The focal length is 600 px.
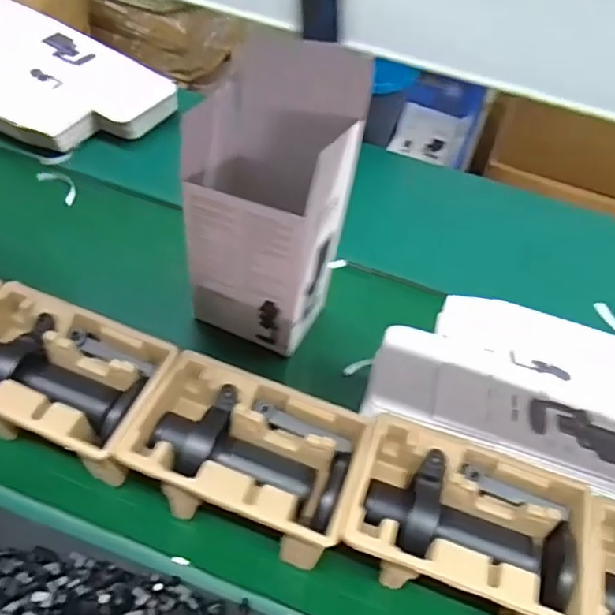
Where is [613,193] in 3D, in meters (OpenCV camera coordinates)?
(0.854, -0.319, 1.665)

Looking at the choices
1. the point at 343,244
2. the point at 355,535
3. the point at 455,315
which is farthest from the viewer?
the point at 343,244

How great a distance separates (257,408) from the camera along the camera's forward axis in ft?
2.09

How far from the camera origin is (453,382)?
67.7 cm

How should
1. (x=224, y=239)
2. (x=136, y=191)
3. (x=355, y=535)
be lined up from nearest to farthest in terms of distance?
(x=355, y=535) → (x=224, y=239) → (x=136, y=191)

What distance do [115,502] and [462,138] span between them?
1758mm

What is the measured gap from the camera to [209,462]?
57.8 cm

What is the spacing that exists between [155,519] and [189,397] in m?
0.14

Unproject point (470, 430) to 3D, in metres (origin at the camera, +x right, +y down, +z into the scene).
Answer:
(0.171, 0.129, 0.625)

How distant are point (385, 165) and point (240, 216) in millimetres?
442

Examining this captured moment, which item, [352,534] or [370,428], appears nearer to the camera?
[352,534]

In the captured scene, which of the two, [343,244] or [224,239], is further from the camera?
[343,244]

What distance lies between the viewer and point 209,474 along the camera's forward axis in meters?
0.57

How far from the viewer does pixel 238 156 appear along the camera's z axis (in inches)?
28.56

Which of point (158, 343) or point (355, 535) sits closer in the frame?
point (355, 535)

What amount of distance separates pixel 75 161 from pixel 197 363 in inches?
21.90

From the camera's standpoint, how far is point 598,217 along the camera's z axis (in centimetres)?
103.3

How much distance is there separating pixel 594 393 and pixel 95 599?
0.58 metres

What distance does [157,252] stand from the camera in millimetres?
1446

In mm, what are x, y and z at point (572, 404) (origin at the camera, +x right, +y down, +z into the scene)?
(306, 111, 687)

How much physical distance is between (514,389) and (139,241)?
1.01 m

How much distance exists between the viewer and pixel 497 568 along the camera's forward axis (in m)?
0.54

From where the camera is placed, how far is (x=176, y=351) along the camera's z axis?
65.6cm
